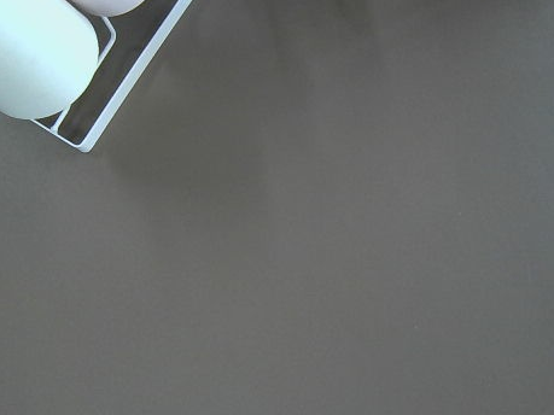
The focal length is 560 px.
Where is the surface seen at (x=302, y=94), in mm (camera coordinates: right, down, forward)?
(18, -81, 407)

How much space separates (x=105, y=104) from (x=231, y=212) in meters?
0.124

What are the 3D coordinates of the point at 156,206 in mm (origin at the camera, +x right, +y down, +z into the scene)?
(-86, 0, 402)

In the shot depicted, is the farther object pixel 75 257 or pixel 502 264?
pixel 75 257

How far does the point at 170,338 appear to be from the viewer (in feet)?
1.260

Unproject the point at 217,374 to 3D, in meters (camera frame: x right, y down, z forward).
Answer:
(-0.040, 0.113, 0.377)

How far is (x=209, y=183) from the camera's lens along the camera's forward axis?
0.402m

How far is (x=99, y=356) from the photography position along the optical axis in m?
0.386

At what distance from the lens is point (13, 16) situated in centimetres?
28.5

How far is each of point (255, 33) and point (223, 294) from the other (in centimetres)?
19.3

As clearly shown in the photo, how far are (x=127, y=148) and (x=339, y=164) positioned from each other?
15.4 centimetres

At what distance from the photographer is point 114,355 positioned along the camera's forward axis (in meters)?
0.386

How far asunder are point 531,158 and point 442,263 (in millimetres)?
96

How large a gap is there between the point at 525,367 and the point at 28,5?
0.361 meters

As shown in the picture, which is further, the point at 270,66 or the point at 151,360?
the point at 270,66

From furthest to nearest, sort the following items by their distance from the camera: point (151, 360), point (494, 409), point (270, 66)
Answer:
point (270, 66)
point (151, 360)
point (494, 409)

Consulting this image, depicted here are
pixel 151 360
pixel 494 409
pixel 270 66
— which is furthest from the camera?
pixel 270 66

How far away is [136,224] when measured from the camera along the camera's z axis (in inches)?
15.79

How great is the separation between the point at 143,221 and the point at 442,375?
23.0 cm

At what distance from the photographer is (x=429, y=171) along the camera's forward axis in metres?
0.388

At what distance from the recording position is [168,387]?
378 millimetres

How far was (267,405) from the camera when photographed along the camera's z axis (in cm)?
37.0
